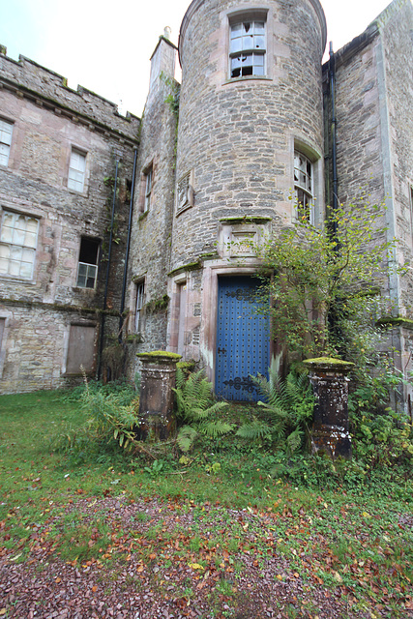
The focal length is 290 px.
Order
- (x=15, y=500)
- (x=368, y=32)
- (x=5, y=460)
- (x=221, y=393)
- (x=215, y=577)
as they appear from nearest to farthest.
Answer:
(x=215, y=577), (x=15, y=500), (x=5, y=460), (x=221, y=393), (x=368, y=32)

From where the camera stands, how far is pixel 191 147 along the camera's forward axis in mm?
7961

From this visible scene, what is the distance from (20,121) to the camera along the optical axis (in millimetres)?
10211

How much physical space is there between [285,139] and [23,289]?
9169mm

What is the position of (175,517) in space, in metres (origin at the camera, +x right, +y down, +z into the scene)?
(-0.31, 2.10, 2.93)

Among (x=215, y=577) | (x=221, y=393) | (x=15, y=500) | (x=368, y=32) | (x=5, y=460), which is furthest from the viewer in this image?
(x=368, y=32)

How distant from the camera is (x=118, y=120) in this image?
1273 centimetres

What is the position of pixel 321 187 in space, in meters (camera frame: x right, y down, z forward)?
(3.15, -3.35, 7.97)

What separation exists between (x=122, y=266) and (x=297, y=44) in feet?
29.8

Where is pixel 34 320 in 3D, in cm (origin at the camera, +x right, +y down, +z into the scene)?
(-579, 37, 980)

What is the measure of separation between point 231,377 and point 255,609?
452cm

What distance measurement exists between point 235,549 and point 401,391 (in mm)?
5144

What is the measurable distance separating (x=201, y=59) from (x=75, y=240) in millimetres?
7085

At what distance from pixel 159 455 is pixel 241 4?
35.6ft

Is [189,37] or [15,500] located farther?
[189,37]

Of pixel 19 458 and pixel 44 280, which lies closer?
pixel 19 458

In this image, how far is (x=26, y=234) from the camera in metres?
10.1

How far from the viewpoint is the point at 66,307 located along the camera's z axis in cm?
1043

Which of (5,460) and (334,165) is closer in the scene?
(5,460)

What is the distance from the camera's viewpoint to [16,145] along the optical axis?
32.9ft

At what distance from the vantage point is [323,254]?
202 inches

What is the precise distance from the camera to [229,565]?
2.35 m

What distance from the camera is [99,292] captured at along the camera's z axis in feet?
37.6
